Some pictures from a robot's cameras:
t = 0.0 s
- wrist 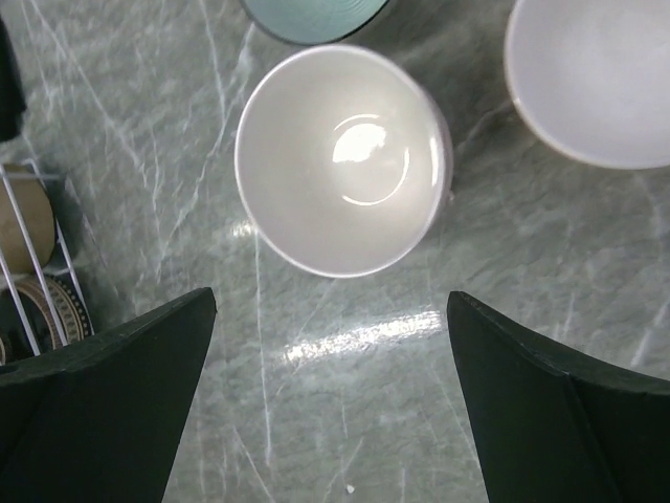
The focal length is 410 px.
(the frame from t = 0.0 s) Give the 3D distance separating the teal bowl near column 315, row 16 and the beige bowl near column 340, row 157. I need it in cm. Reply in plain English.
Measured in 3D, the distance from the teal bowl near column 315, row 16 to the beige bowl near column 340, row 157 is 8.7 cm.
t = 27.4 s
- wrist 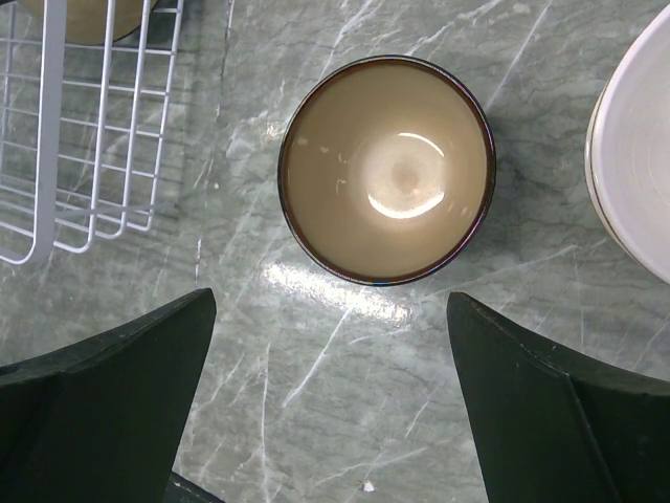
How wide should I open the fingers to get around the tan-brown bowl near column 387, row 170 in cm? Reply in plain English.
The estimated width of the tan-brown bowl near column 387, row 170 is 11.1 cm.
